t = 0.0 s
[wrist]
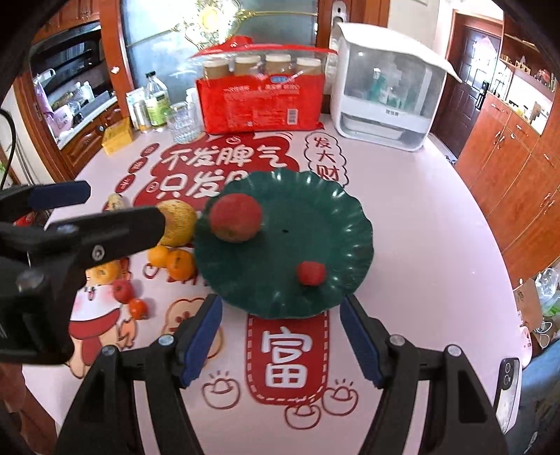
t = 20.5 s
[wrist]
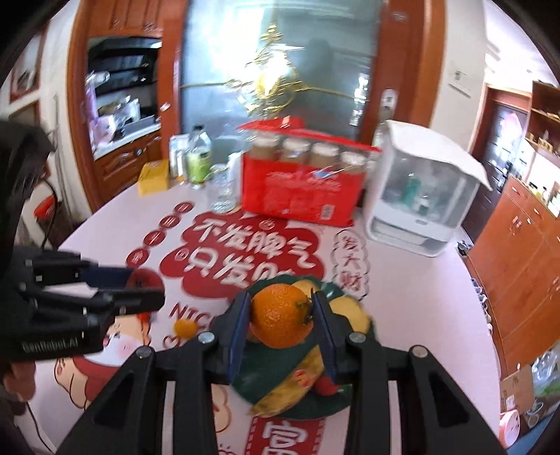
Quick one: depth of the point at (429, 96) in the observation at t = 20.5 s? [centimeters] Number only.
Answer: 36
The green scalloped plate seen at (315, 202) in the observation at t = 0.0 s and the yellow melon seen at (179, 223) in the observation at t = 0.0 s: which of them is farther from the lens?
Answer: green scalloped plate
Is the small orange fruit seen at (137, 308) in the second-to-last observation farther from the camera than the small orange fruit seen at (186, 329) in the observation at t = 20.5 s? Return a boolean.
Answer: False
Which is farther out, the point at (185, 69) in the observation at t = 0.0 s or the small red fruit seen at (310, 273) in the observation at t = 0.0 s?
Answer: point at (185, 69) in the observation at t = 0.0 s
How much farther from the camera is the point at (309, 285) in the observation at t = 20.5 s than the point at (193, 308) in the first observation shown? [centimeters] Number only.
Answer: 8
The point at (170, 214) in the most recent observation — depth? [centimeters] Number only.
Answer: 51
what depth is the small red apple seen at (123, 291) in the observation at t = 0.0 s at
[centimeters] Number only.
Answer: 22
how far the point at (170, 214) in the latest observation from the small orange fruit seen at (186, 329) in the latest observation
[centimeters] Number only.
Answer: 35
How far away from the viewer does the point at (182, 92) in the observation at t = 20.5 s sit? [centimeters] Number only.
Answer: 54
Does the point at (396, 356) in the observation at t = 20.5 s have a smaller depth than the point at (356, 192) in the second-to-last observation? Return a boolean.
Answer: True
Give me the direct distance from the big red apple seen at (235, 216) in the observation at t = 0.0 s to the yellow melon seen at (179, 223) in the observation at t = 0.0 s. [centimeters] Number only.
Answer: 8
